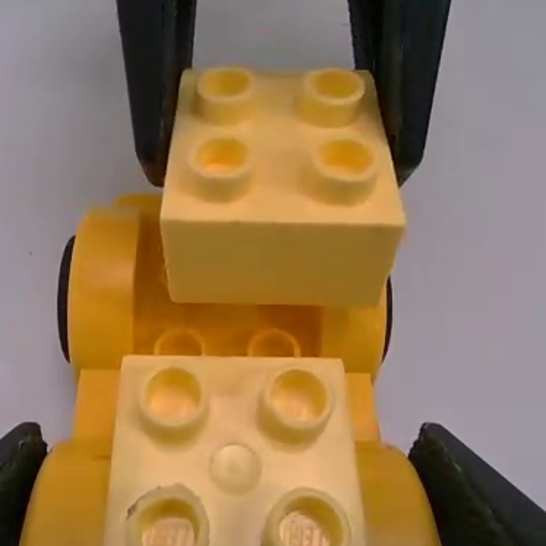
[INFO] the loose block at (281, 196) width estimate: 0.033 m
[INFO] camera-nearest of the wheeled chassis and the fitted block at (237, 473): the fitted block
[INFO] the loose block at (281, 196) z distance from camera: 0.079 m
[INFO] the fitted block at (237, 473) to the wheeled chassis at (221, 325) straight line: 0.037 m
